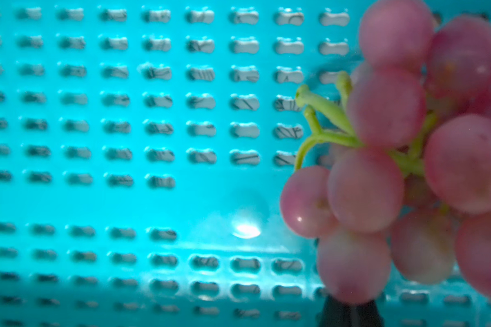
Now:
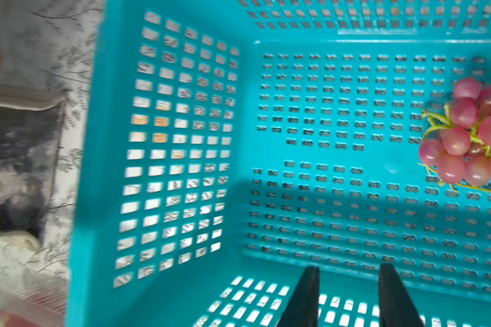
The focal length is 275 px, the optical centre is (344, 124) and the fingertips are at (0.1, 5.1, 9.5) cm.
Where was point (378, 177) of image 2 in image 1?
[214, 245]
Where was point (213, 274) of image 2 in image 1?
out of view
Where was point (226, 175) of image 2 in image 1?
out of view
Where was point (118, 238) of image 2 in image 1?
out of view
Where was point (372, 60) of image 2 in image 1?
out of view
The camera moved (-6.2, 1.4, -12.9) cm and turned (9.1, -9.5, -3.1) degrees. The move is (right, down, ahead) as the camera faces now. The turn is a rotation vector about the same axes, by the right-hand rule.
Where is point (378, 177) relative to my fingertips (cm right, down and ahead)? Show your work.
Match in image 1: (214, 245)
Lens distortion: small
Corrected for the turn = (214, 245) rotated by (-9.1, 9.5, 3.1) degrees = (251, 285)
Parallax in x = 251 - 378 = -127 px
Pixels from centre = 251 - 344 = -93 px
Depth = (focal length * move right - pixels from centre * move ahead) / parallax = (275 * (-6.2) - (-93) * (-12.9)) / (-127) = (-1705 - 1199.7) / (-127) = -2904.7 / (-127) = 22.9 cm
Right of the camera ≈ 2.8 cm
Down from the camera ≈ 4.1 cm
From the fingertips = (right, down, depth) - fingertips = (2.8, 4.1, 22.9) - (0.1, 5.1, 9.5) = (2.7, -1.0, 13.4) cm
Would closing now pinch that exact spot? no
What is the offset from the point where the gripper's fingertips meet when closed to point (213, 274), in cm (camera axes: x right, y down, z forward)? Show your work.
Match in image 1: out of view, so can't triangulate
Estimated depth ≈ 22.7 cm
Right of the camera ≈ -10.9 cm
Down from the camera ≈ 11.6 cm
From the fingertips = (right, down, depth) - fingertips = (-10.9, 11.6, 22.7) - (0.1, 5.1, 9.5) = (-11.0, 6.5, 13.2) cm
Would closing now pinch that exact spot? no
